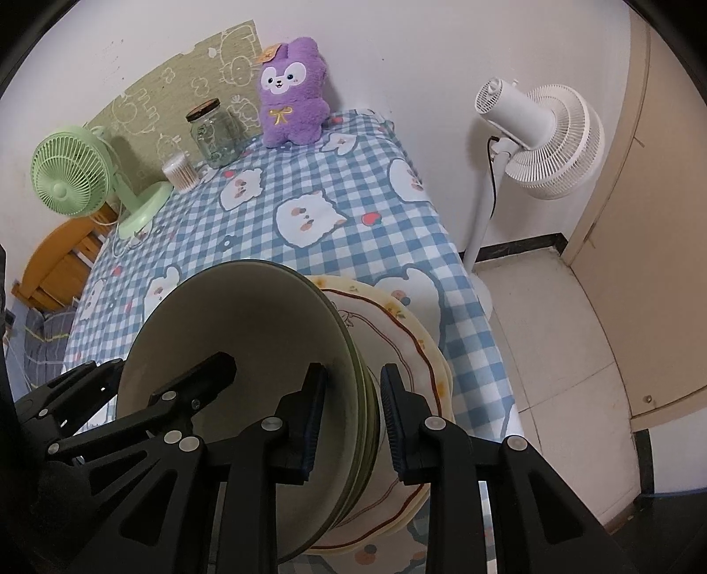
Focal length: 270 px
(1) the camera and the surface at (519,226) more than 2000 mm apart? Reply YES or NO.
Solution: NO
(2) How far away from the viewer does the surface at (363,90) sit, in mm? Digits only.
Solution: 452
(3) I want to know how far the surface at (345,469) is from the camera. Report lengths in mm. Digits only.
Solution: 70
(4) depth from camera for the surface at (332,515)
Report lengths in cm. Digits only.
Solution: 6.3
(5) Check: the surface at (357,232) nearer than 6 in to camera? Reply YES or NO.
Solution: NO
